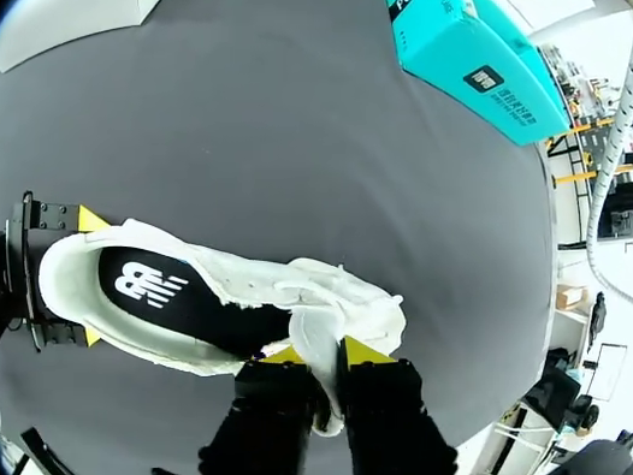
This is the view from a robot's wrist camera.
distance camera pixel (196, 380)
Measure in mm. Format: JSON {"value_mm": 197}
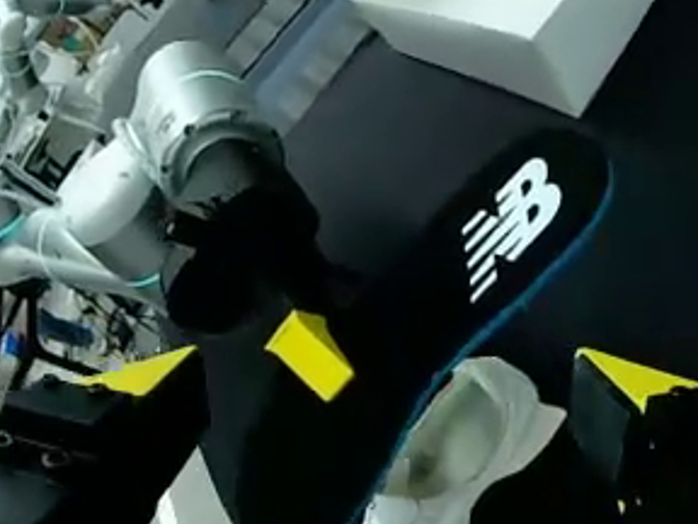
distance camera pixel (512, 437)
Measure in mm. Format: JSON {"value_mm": 384}
